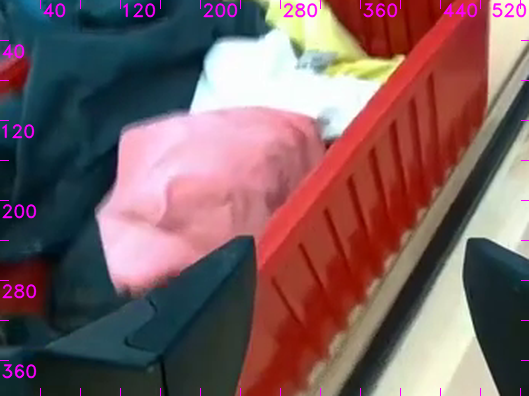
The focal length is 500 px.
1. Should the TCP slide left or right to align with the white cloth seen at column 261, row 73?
Left
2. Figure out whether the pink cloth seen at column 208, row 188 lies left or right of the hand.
Left
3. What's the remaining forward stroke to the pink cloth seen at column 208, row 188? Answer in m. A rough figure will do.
About 0.29 m
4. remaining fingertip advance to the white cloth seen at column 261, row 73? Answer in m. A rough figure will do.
About 0.44 m
